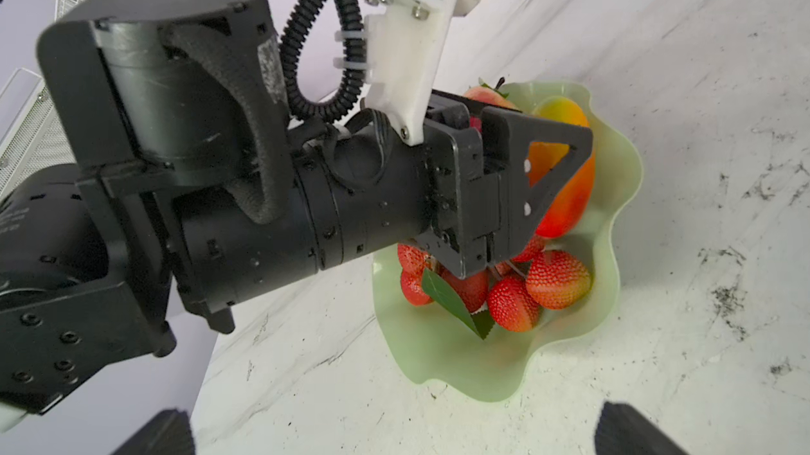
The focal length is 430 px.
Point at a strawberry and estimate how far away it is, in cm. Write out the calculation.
Position in the image: (557, 280)
Endpoints: (531, 295), (581, 262)
Span in pixels = sqrt((581 - 531)**2 + (295 - 262)**2) = 60 px
Real span ~ 3.7 cm
Depth = focal length * real span / span in pixels = 430 * 3.7 / 60 = 26.5 cm
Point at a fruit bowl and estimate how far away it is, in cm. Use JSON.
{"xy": [437, 347], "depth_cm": 32.2}
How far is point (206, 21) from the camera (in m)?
0.126
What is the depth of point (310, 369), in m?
0.510
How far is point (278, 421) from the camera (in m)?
0.518
